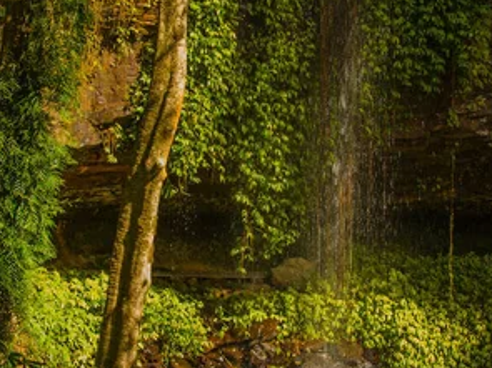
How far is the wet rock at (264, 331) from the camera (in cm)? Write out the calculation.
Endpoints: (249, 330), (279, 329)
Actual span ≈ 33.7 cm
Apparent span = √((279 - 249)² + (330 - 329)²) = 30 px
Focal length ≈ 810 px
Depth = focal length × actual span / apparent span = 810 × 33.7 / 30 = 909.9 cm
